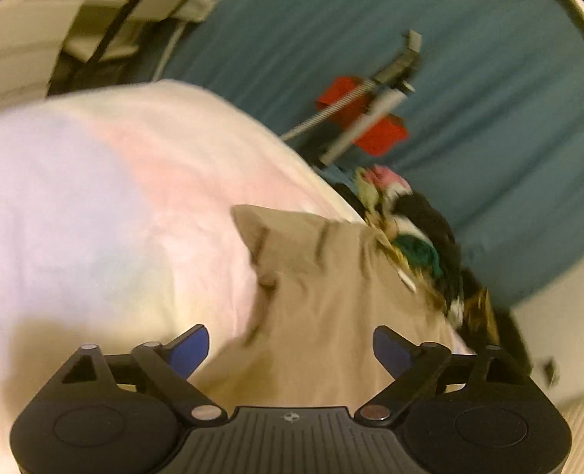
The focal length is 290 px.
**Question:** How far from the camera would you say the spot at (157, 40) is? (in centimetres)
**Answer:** Approx. 132cm

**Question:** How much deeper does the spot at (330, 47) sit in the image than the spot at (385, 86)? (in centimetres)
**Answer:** Approx. 33cm

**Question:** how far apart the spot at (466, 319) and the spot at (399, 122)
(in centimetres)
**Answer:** Approx. 109cm

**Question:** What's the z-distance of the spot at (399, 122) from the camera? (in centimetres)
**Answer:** Approx. 109cm

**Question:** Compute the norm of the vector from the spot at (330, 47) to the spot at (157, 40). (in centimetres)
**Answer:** Approx. 103cm

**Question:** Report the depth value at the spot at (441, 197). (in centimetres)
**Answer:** Approx. 141cm

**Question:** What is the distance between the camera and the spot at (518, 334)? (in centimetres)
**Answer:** Approx. 138cm

